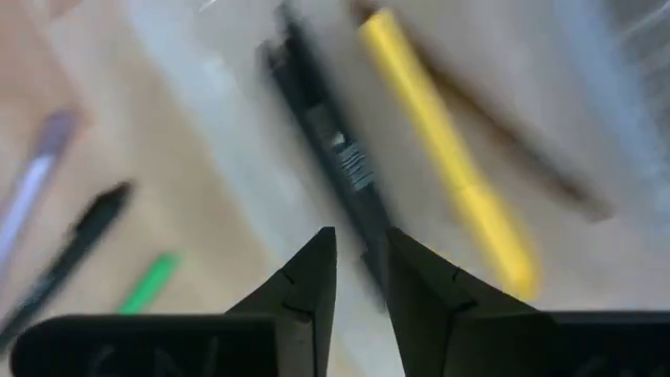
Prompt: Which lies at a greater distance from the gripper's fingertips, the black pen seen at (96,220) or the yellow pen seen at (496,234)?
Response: black pen

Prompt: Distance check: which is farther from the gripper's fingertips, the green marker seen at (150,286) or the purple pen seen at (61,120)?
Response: purple pen

